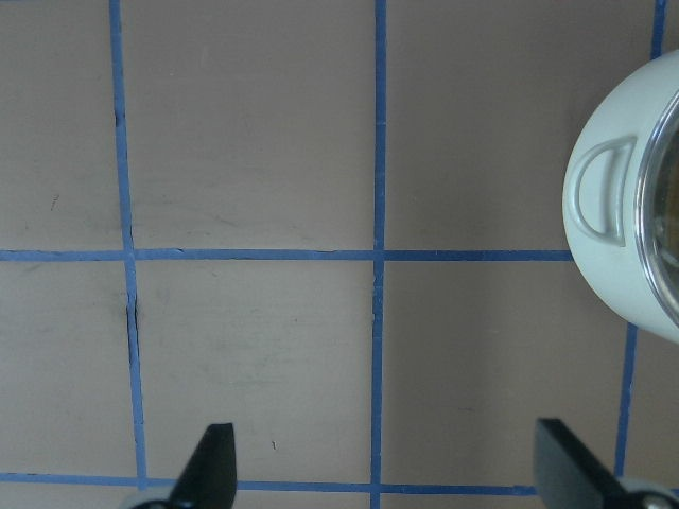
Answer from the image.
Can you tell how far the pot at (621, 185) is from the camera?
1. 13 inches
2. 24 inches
1.
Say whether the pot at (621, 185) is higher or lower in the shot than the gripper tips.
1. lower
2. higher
2.
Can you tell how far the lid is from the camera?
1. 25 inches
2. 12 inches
2.
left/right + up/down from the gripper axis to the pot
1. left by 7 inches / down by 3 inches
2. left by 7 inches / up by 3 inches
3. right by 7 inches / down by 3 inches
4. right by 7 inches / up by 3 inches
4.
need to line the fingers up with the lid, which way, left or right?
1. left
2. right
2.
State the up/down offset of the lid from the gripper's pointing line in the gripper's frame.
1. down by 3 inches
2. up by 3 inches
2.
